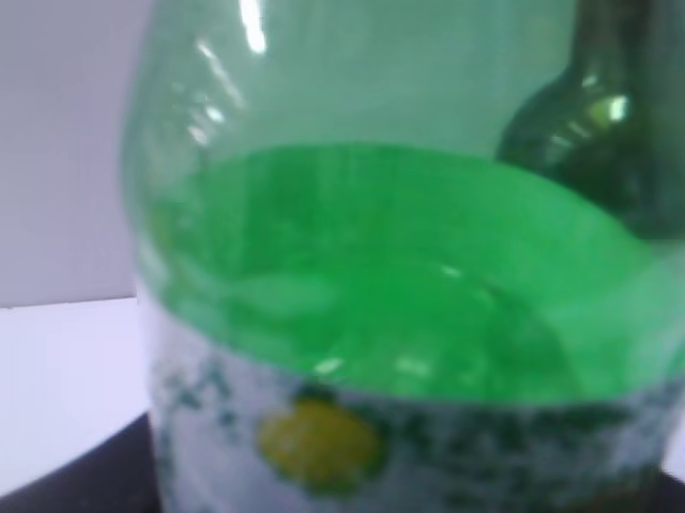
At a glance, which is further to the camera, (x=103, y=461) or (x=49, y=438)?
(x=49, y=438)

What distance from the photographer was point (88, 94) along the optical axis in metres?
0.284

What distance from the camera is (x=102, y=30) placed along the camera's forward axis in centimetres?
27.1

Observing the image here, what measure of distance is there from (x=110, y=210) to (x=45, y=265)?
53 mm

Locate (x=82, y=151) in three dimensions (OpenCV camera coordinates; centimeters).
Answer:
(-14.8, -5.0, 29.9)

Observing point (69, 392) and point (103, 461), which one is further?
point (69, 392)

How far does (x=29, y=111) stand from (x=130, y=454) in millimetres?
270

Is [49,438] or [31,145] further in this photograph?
[31,145]

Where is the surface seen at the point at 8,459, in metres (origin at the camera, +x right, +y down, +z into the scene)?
(-0.133, 0.086, 0.208)

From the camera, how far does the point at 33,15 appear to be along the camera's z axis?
0.857 ft

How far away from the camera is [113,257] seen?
327mm

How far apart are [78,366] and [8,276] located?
10.1 centimetres

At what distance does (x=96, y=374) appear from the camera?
0.258 meters

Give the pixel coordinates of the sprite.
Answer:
[407, 300]

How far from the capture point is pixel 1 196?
301 millimetres

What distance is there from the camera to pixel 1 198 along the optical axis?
302 mm

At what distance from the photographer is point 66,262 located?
32.3cm
